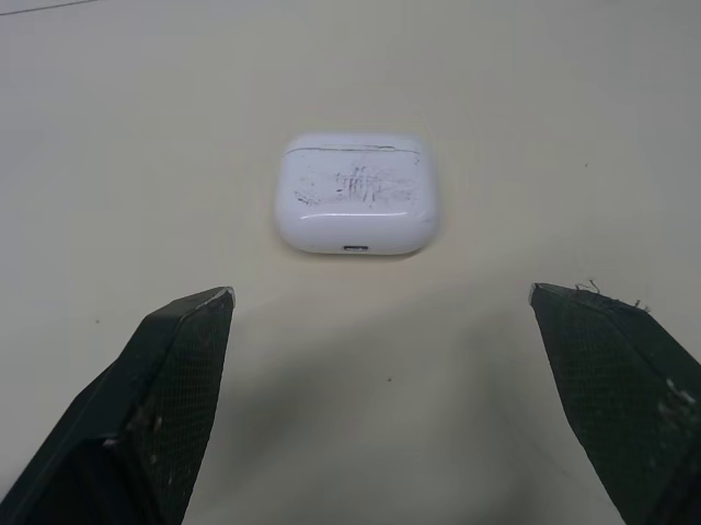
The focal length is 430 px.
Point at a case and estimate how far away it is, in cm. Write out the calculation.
Location: (356, 194)
Endpoints: (276, 192), (437, 196)
Size in the image = √((437 - 276)² + (196 - 192)²) = 161 px
Real size ≈ 4.7 cm
Distance from the camera = focal length × real size / size in the image = 430 × 4.7 / 161 = 12.6 cm
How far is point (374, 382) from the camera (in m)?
0.11
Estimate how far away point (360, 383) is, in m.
0.11
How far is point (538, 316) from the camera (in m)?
0.10
